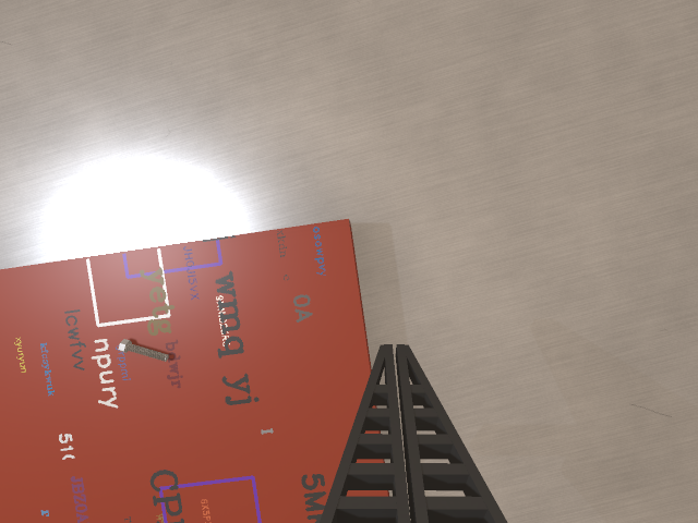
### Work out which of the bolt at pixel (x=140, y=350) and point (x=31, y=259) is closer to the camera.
bolt at pixel (x=140, y=350)

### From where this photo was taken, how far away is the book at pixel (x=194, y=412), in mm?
170

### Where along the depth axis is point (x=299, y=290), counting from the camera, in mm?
167

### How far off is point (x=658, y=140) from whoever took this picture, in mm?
185

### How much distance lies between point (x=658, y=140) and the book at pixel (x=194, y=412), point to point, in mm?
234

